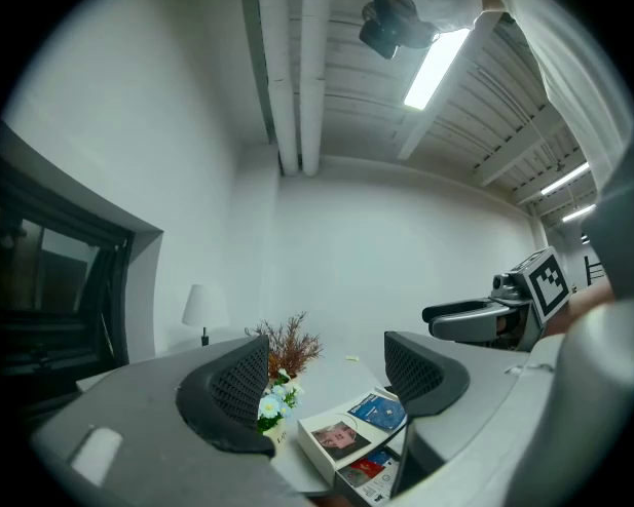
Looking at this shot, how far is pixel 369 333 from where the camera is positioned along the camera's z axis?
1319 mm

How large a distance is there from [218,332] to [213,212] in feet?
2.928

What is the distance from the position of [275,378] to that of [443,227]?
2103 mm

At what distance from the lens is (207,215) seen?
0.962 metres

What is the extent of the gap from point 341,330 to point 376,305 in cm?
40.4

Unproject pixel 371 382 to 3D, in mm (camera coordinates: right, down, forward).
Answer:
(208, 499, 478)

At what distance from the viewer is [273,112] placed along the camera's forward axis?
2.935 ft

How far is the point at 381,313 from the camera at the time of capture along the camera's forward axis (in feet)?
4.440

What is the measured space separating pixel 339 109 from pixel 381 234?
1403 mm

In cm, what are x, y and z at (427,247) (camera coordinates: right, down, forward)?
(121.2, -6.1, 147.8)

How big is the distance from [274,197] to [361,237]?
921mm

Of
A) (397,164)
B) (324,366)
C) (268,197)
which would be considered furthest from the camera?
(397,164)

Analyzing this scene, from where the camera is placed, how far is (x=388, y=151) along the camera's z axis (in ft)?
5.191

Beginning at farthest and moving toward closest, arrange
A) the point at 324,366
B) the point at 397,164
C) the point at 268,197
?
the point at 397,164 > the point at 268,197 > the point at 324,366

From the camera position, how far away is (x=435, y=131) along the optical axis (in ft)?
4.239

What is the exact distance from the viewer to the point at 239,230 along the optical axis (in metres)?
1.229

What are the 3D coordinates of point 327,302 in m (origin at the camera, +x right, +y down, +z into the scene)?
(0.092, 0.441, 1.357)

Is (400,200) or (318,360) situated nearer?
(318,360)

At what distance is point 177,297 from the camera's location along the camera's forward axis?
26.78 inches

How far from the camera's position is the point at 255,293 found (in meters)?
1.132

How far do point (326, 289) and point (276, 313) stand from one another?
49.4cm

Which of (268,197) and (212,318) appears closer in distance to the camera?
(212,318)

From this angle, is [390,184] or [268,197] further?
[390,184]
